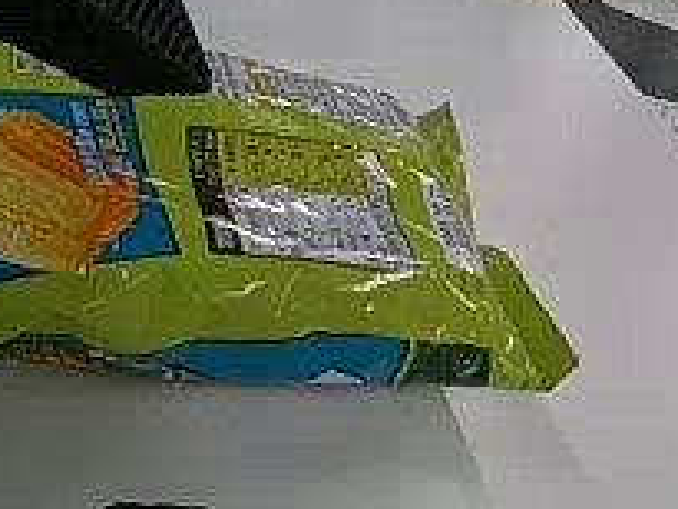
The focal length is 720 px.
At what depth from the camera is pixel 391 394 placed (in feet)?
0.866

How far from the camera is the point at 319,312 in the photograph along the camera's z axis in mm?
219

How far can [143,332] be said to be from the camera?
0.665ft

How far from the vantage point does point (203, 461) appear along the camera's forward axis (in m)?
0.222

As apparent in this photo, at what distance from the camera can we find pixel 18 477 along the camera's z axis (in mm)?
204

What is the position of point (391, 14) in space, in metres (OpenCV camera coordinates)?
(0.038, -0.166, 0.508)

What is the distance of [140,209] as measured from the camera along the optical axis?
20.9cm

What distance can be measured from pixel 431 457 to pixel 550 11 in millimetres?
527

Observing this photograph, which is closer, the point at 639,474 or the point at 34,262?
the point at 34,262

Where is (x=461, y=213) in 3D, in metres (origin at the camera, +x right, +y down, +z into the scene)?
(0.046, -0.015, 0.266)

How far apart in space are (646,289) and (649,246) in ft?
0.147

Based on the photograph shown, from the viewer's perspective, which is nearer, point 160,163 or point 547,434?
point 160,163

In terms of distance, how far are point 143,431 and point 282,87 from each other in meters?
0.131

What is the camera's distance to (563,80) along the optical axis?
543mm

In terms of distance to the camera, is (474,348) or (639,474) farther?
(639,474)

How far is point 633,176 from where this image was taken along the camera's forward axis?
1.552 feet

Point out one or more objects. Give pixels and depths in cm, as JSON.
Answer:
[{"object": "green bag", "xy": [296, 216], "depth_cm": 23.0}]
